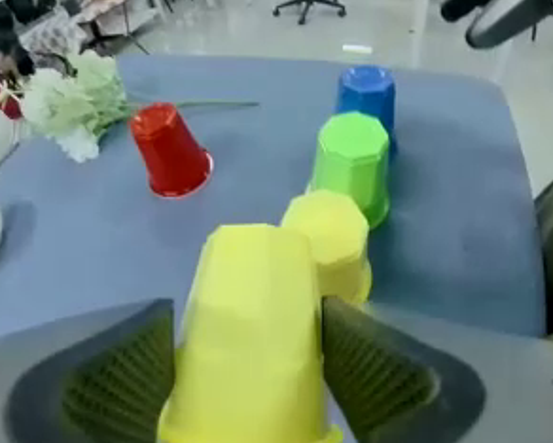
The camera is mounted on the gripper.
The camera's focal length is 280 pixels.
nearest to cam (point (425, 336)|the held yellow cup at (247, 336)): point (425, 336)
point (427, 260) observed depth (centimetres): 22
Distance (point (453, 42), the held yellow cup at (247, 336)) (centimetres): 253
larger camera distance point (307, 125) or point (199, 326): point (307, 125)
